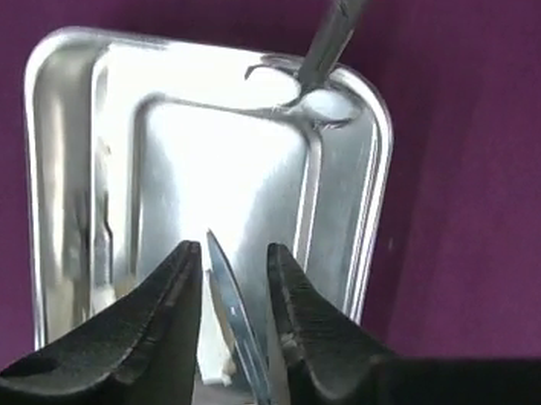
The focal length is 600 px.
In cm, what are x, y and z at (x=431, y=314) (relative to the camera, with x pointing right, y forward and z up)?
(7.9, 29.5, -5.4)

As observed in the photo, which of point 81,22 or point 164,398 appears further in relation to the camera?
point 81,22

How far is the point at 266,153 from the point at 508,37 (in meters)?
0.117

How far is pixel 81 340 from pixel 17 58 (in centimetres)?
25.8

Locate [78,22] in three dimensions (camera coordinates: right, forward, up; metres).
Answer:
(-0.094, 0.285, 0.088)

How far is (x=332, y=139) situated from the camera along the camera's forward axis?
276mm

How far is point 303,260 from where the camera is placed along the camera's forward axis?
30.1cm

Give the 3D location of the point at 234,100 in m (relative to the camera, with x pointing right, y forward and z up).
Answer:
(-0.017, 0.280, 0.049)

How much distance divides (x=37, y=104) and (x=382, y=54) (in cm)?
15.2

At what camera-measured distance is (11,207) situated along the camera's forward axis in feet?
1.092

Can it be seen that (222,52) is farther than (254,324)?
Yes

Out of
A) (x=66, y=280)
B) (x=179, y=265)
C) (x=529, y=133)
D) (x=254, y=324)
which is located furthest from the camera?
(x=66, y=280)

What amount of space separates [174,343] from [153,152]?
223 millimetres

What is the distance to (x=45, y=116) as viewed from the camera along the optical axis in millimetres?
261

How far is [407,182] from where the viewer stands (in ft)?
0.901

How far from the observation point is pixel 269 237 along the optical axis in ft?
0.988

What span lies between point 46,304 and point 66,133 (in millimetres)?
86

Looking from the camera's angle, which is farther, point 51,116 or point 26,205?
point 26,205

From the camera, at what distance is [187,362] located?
7.7cm

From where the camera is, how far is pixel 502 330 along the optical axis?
289 mm

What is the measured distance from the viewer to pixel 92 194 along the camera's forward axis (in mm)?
312

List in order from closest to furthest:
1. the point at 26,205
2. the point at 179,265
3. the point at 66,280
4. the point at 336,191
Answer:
1. the point at 179,265
2. the point at 336,191
3. the point at 66,280
4. the point at 26,205

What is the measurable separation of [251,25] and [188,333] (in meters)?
0.203
